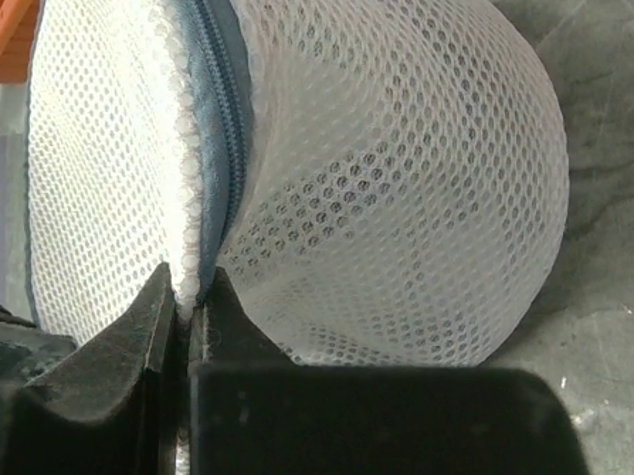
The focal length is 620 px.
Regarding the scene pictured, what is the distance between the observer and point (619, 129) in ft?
0.659

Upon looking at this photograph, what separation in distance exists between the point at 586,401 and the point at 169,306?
0.153 metres

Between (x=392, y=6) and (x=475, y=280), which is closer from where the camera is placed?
(x=392, y=6)

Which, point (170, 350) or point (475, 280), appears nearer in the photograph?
point (170, 350)

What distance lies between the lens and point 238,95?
11.5 centimetres

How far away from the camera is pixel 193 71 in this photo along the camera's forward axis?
0.112m

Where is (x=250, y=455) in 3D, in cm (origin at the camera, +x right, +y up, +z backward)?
(-0.3, -1.1, -3.1)

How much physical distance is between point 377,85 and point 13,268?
0.724 meters

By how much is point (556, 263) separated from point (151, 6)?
15.7 centimetres

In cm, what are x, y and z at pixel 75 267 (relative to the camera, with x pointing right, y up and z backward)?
(-7.7, -1.0, -18.9)

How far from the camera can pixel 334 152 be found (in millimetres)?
136

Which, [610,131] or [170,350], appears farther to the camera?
[610,131]

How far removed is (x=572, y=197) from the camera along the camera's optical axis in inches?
8.35

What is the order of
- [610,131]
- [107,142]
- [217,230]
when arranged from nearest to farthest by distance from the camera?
[217,230], [107,142], [610,131]

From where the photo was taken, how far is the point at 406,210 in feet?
0.491

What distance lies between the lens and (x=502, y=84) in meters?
0.163

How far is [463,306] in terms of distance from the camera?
176mm

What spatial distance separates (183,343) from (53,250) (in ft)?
0.418

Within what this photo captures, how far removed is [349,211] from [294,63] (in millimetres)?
36

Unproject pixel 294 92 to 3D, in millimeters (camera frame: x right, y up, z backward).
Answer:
(-5, 30, -127)

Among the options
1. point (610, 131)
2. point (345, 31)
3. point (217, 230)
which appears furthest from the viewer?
point (610, 131)

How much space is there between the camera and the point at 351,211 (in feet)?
0.466

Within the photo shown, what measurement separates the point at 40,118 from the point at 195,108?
0.110 m
